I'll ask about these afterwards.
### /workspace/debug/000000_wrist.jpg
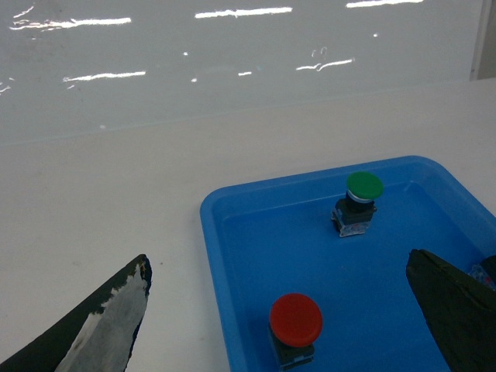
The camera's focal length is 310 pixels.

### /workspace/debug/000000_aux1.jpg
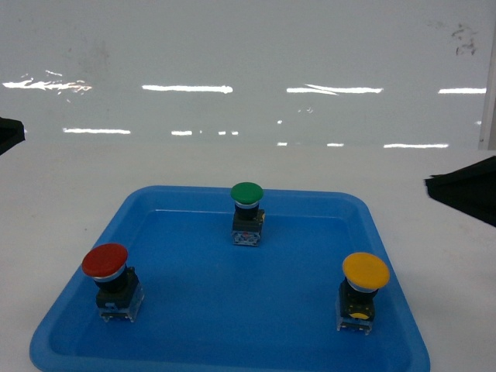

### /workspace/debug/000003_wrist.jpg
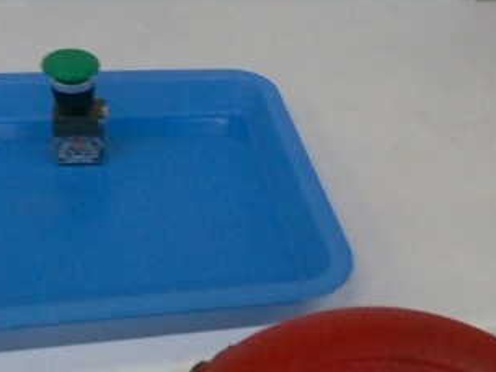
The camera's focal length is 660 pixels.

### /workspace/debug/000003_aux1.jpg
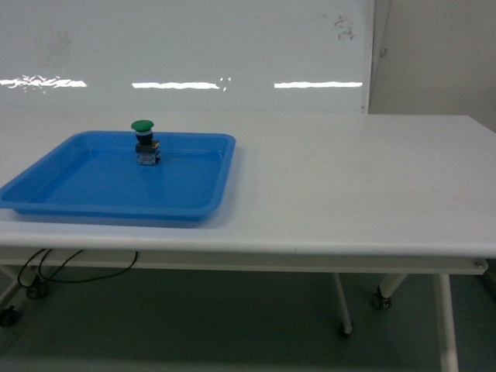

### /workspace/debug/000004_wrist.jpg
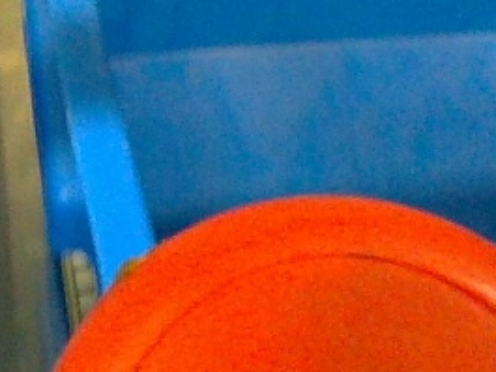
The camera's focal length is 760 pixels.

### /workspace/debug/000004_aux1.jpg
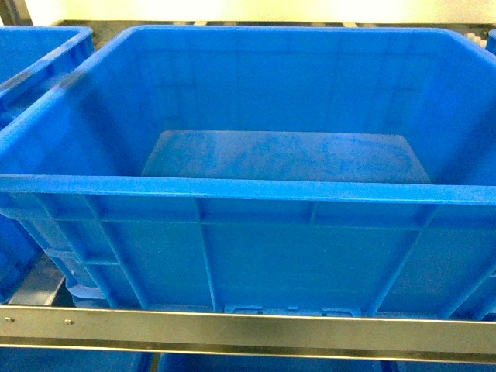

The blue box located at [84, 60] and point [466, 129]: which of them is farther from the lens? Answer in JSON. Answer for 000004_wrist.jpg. {"answer": "point [466, 129]"}
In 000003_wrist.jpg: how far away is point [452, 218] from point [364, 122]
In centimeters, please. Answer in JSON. {"answer_cm": 13.0}
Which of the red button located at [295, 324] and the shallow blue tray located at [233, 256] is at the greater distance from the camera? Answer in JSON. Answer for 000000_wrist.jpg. {"answer": "shallow blue tray"}
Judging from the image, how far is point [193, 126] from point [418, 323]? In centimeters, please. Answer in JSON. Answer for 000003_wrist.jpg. {"answer_cm": 46.6}
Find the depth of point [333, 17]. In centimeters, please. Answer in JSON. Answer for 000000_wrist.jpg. {"answer_cm": 54.3}
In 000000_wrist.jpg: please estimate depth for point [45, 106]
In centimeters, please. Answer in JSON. {"answer_cm": 47.1}
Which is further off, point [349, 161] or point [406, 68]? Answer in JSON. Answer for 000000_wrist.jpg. {"answer": "point [406, 68]"}
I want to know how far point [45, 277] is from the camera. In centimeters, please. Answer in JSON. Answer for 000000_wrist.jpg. {"answer_cm": 32.3}
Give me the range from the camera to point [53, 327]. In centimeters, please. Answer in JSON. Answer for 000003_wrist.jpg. {"answer_cm": 36.3}
